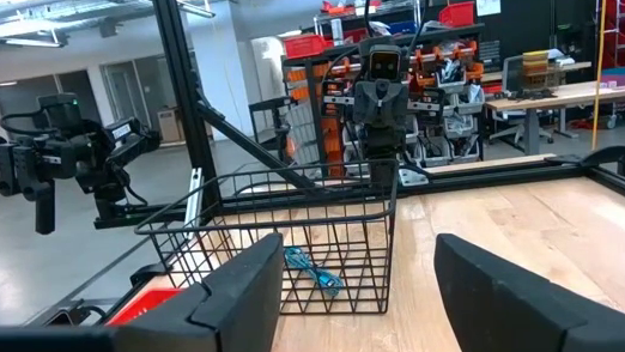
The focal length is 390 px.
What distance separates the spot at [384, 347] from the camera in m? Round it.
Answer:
roughly 0.35 m
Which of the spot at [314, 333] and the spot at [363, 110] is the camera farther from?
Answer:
the spot at [363, 110]
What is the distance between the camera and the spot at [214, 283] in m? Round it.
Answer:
roughly 0.07 m
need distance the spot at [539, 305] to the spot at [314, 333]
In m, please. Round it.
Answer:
roughly 0.36 m
